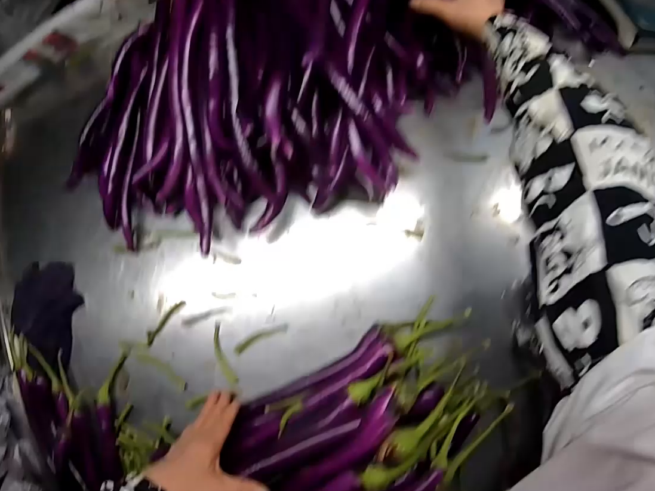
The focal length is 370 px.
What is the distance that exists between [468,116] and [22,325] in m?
0.818

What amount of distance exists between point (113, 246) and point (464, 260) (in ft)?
1.748

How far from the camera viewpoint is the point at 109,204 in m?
0.480

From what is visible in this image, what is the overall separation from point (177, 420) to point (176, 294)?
0.618 ft

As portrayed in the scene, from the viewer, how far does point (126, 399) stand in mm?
476

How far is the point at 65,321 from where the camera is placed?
487 millimetres

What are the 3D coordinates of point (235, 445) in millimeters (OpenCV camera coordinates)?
(-114, 254, 405)

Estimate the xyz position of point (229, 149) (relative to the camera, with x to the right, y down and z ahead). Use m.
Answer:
(-0.118, -0.117, 0.423)

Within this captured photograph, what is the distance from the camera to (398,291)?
19.05 inches

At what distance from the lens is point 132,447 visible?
0.451 m

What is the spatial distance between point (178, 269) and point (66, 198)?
28.7 cm

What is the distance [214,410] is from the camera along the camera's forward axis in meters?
0.423

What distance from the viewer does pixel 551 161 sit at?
223 millimetres

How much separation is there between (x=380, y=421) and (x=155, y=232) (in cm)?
41.3

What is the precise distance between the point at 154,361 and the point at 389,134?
45.6 centimetres

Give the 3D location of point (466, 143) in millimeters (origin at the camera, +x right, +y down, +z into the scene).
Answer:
(214, -158, 521)

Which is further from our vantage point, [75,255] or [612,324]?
[75,255]

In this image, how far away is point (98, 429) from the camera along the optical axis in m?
0.440

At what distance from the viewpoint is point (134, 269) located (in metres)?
0.505
